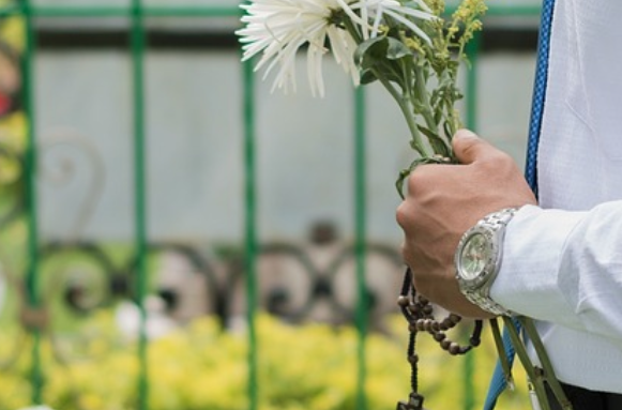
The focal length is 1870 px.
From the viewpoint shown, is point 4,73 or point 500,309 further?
point 4,73

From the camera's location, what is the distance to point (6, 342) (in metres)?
4.01

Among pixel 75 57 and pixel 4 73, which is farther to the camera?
pixel 4 73

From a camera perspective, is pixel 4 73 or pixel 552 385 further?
pixel 4 73

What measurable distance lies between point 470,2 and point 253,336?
2.07 m

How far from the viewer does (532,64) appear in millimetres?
4575

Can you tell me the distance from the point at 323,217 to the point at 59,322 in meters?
1.68

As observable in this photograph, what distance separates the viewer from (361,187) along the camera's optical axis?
361 cm

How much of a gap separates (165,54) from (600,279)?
135 inches

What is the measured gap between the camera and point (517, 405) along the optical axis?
369cm

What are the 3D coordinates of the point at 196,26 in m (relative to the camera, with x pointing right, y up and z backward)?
(-0.28, 0.44, -4.62)

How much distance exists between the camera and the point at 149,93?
15.4ft

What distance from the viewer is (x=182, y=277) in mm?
4984

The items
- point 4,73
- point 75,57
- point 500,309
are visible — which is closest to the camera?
point 500,309

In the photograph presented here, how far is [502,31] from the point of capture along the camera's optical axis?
14.9ft

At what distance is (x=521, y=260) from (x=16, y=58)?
12.5 ft

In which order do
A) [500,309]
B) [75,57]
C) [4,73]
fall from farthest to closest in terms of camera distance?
[4,73], [75,57], [500,309]

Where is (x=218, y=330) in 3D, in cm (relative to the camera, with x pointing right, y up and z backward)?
(-21, -29, -434)

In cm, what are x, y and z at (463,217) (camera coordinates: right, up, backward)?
(11, -1, -140)

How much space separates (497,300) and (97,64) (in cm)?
336

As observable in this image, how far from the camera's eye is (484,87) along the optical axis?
15.1 feet

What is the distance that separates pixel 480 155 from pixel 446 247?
0.09m

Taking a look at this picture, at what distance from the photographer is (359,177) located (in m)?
3.60
